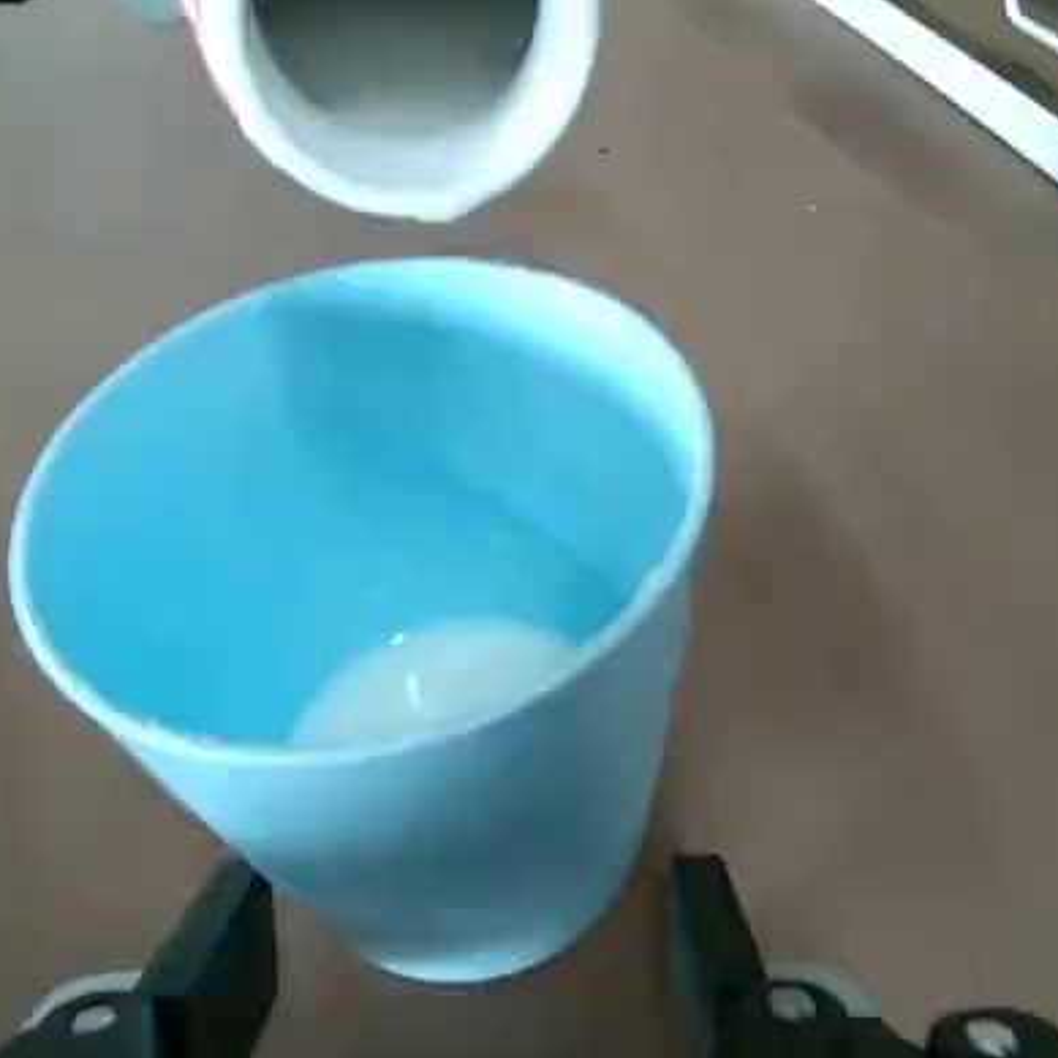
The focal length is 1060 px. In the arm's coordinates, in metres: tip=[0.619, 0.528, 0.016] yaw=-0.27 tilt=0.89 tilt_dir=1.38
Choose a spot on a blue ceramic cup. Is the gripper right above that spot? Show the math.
Blue ceramic cup: at (455, 874)
Going straight down, the gripper lands at: (489, 923)
Gap right in the image ≈ 0.004 m
Gap up in the image ≈ -0.018 m (measured in the arm's xy plane; from this camera angle, the point appears above the landing spot)
Image right, in the arm's axes = (cos(yaw), sin(yaw)) = (cos(-0.27), sin(-0.27)) = (0.964, -0.267)
Image up, in the arm's axes = (-sin(yaw), cos(yaw)) = (0.267, 0.964)
Move = gap right · image right + gap up · image up = 0.004 · (0.964, -0.267) + (-0.018) · (0.267, 0.964) = (-0.001, -0.018) m
Target = tip + move = (0.619, 0.528) + (-0.001, -0.018) = (0.618, 0.510) m
Length of the move = √((-0.001)² + (-0.018)²) = 0.018 m
Lined up (within 0.02 m)? 0.018 < 0.02, so yes
